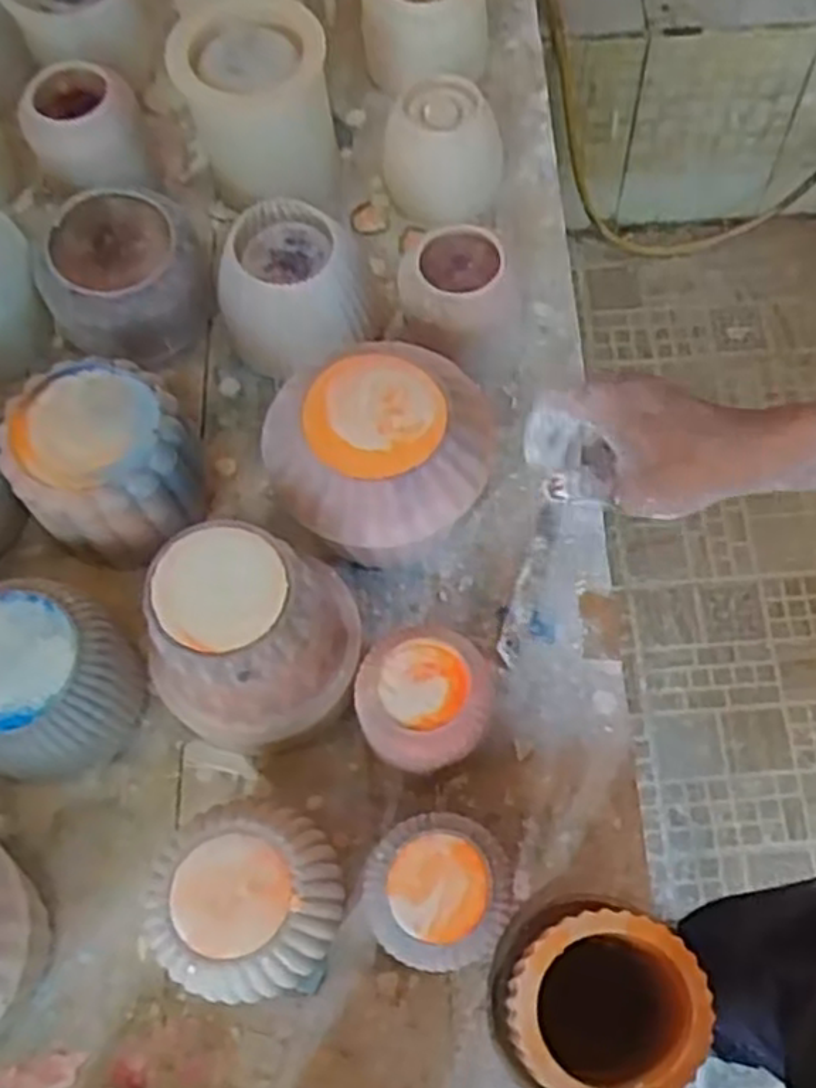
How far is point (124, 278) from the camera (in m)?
0.586
